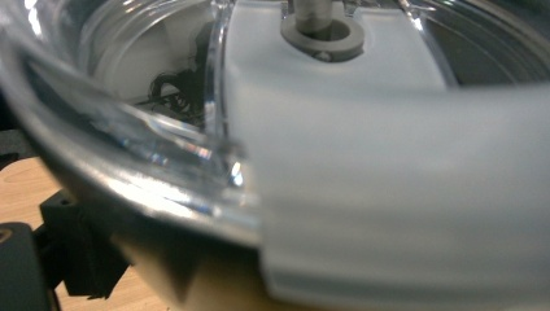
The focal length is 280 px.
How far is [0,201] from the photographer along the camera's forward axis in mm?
330

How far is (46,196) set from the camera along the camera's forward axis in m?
0.338

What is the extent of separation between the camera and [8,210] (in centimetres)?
32.2

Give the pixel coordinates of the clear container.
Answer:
(195, 130)

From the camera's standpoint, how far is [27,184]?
1.146 feet

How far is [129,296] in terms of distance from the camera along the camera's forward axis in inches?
10.32

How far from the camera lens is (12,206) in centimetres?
32.6
